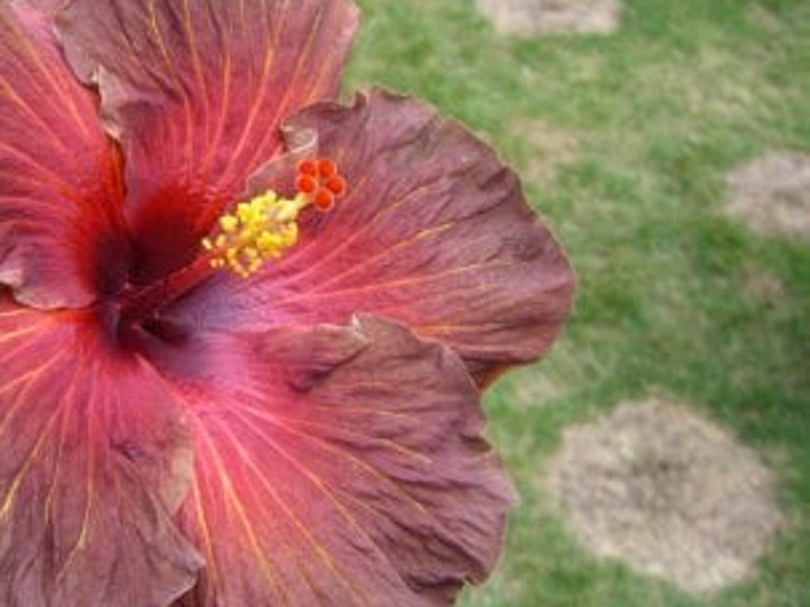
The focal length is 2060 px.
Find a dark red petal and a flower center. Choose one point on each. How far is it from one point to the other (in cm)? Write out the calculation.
Dark red petal: at (17, 458), depth: about 42.4 cm
Flower center: at (236, 244), depth: about 46.4 cm
Offset in the image plane: about 6.4 cm
Depth offset = 46.4 - 42.4 = 4.0 cm
Distance = sqrt(offset in the image plane^2 + depth offset^2) = sqrt(6.4^2 + 4.0^2) = 7.5 cm
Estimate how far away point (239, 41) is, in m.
0.472
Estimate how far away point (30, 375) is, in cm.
43.7
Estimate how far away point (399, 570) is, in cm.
43.2
